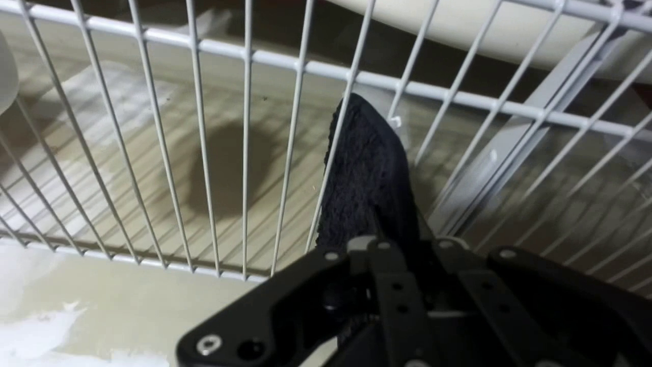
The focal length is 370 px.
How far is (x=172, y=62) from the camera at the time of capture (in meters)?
0.592

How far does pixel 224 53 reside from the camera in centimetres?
17.6

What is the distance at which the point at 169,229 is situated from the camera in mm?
426

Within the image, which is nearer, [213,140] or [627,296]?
[627,296]

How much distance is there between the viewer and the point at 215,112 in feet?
1.825

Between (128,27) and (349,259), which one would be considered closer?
(349,259)

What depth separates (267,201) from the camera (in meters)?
0.493

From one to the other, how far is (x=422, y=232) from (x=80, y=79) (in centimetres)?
57.4

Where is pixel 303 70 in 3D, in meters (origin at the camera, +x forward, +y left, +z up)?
(0.180, 0.012, 0.056)

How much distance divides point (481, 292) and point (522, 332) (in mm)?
16

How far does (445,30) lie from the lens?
1.022ft

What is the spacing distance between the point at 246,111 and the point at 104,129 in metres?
0.376

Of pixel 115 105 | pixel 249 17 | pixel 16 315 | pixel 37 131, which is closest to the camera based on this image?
pixel 249 17

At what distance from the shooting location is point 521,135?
208 mm

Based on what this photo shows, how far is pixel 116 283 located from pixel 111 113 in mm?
210

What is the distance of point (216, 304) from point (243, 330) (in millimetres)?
299

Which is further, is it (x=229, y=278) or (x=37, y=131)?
(x=229, y=278)

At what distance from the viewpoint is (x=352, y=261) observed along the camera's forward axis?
12.7 cm

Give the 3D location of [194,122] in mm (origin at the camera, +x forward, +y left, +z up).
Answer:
(533, 191, 92)

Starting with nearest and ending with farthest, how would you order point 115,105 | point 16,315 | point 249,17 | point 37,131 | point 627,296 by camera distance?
1. point 627,296
2. point 249,17
3. point 37,131
4. point 16,315
5. point 115,105

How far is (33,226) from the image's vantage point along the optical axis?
1.014 feet

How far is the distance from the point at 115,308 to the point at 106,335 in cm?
2.4

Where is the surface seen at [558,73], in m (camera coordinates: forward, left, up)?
(0.189, -0.116, 0.057)
